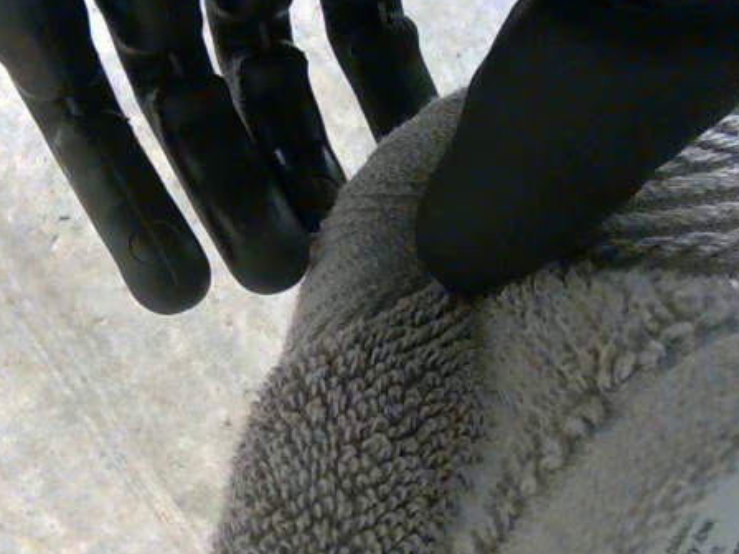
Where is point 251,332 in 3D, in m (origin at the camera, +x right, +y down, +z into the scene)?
(-0.133, 0.062, 0.723)

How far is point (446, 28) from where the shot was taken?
97.2cm

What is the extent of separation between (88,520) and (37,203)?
31.8 centimetres

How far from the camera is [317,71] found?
0.843m

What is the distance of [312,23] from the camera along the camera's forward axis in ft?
2.806

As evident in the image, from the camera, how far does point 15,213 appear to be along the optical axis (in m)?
0.629

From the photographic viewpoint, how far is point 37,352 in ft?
2.007

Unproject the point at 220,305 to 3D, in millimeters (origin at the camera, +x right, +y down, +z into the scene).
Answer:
(-166, 32, 712)

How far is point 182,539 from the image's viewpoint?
0.640 m

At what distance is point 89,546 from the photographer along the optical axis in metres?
0.598

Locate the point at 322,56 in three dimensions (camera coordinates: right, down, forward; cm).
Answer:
(-6.2, -28.9, 85.2)

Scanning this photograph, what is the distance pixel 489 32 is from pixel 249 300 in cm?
59.0

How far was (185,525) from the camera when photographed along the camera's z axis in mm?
644

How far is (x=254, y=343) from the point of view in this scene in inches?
28.43
